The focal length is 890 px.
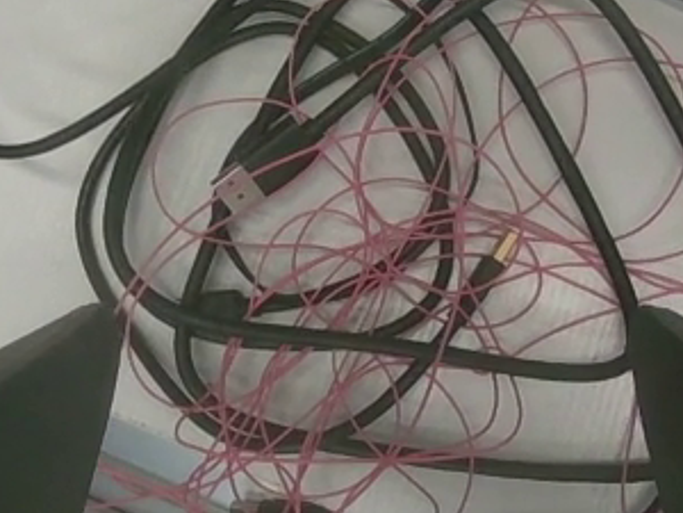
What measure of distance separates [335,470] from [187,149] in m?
0.14

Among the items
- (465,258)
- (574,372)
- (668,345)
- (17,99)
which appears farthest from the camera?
(17,99)

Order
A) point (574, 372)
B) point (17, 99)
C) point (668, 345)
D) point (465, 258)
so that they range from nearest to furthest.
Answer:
point (668, 345)
point (574, 372)
point (465, 258)
point (17, 99)

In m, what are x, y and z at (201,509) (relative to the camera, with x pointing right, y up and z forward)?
(-0.054, -0.097, 0.346)

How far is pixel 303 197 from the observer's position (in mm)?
347

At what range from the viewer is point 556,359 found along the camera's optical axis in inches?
12.82

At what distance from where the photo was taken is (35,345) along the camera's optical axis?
0.12 metres

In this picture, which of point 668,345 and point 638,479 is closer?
point 668,345

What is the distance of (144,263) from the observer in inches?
14.12

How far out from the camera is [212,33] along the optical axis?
35.7 cm

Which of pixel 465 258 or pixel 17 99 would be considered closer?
pixel 465 258

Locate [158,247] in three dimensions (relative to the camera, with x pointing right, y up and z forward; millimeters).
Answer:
(-73, 4, 357)

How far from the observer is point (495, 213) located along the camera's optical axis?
13.18 inches

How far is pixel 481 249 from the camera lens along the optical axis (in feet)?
1.10

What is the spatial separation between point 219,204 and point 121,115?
2.49 inches

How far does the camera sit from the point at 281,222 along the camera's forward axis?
13.68 inches

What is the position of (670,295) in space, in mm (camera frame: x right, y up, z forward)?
(121, -14, 321)

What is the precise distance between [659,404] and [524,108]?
21.9 centimetres

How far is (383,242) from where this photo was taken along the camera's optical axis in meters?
0.34

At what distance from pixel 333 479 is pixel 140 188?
0.14 meters

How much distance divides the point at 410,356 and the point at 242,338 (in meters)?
0.06

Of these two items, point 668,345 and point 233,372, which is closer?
point 668,345
